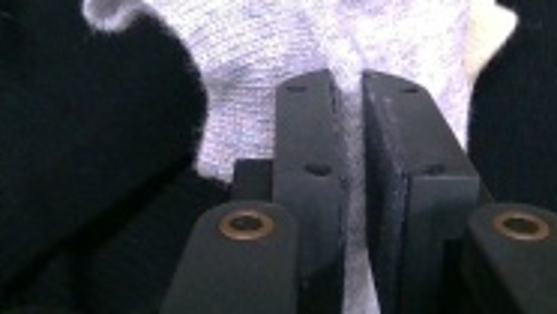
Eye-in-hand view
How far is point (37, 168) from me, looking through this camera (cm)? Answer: 16.3 cm
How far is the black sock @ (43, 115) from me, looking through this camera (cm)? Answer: 16.4 cm
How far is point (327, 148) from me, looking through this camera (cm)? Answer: 8.9 cm
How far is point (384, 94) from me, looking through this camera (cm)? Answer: 10.5 cm
